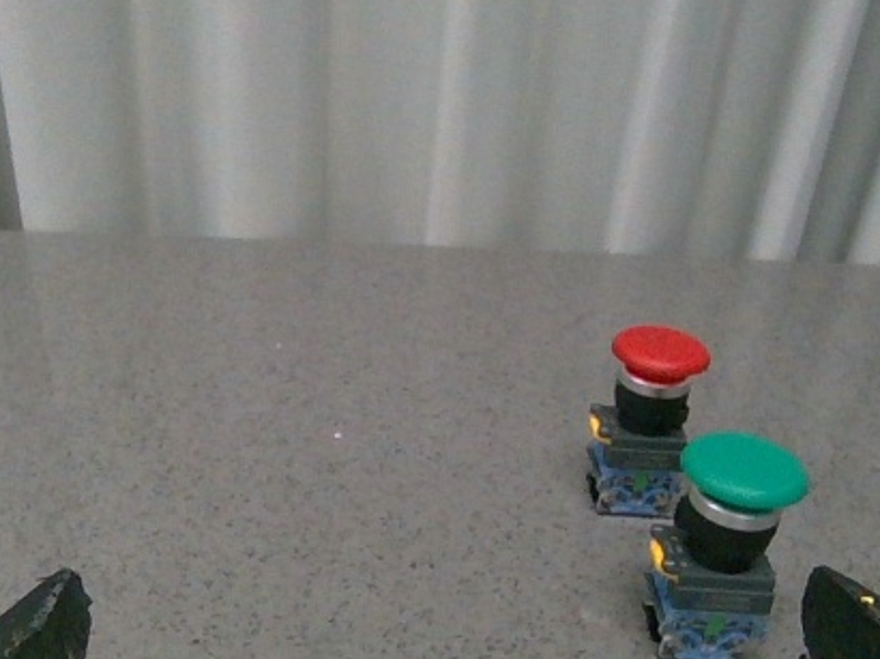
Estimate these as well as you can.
- When you look at this picture and think about how far things are from the camera, which would you say is nearer, the green-capped button or the red cap?
- the green-capped button
- Do you know how wide the red cap is?
- 0.037 m
